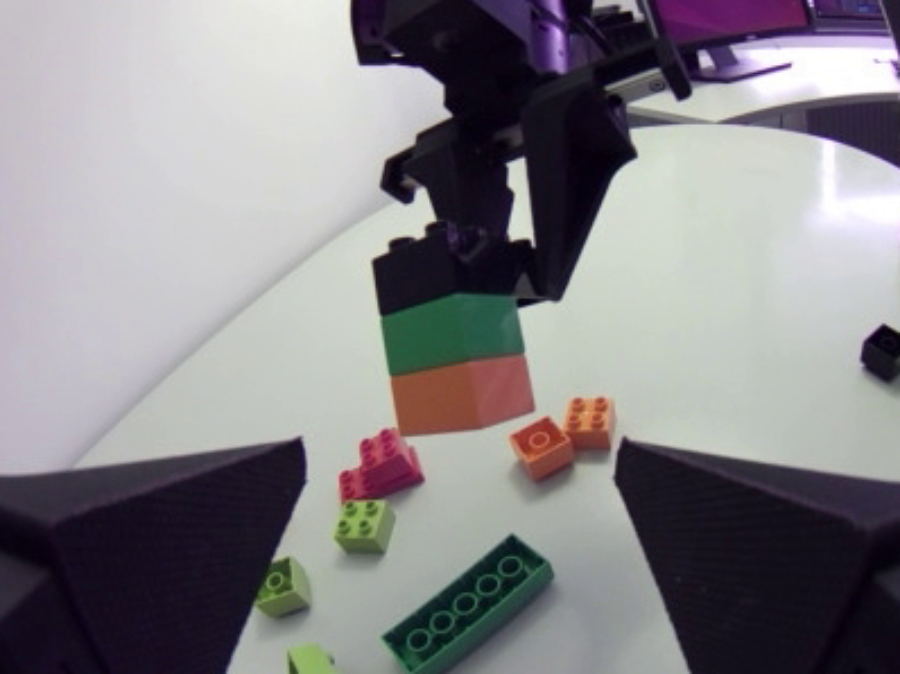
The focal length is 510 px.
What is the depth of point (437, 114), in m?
1.19
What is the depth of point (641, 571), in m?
0.24
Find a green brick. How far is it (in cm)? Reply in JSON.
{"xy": [369, 519], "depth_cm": 31.5}
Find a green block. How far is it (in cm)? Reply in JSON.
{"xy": [444, 629], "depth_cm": 23.9}
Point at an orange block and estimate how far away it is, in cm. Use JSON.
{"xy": [469, 394], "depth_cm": 14.7}
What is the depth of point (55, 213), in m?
0.52
